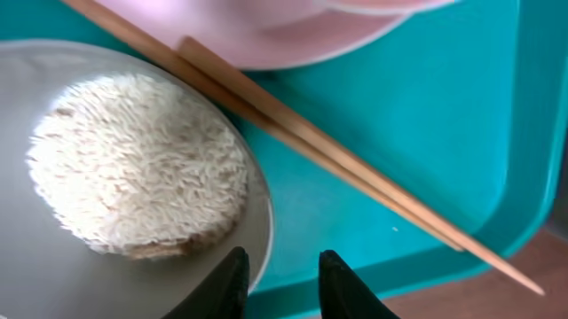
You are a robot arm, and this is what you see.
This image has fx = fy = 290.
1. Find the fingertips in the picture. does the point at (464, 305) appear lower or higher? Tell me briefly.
In the picture, the point at (464, 305) appears lower than the fingertips.
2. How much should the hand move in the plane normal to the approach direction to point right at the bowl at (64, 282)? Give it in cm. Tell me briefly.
It's 9.8 cm left and 3.3 cm down.
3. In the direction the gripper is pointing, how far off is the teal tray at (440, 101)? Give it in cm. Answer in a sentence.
The along-axis distance from the fingertips to the teal tray works out to 6.7 cm.
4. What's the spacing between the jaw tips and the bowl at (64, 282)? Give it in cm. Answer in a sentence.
The Euclidean distance from the gripper fingertips to the bowl at (64, 282) is 10.6 cm.
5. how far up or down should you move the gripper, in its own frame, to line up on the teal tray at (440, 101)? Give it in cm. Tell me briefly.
It's 3.7 cm up.
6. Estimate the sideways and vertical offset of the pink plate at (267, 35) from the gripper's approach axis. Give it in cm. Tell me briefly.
Move the gripper 0.6 cm left and 6.7 cm up.
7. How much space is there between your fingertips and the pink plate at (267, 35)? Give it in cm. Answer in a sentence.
The pink plate at (267, 35) is located 8.5 cm from the end effector's fingertips.
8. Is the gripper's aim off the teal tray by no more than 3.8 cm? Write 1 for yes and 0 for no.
0
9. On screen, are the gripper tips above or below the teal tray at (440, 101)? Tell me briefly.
The gripper tips appear below the teal tray at (440, 101) in the shot.
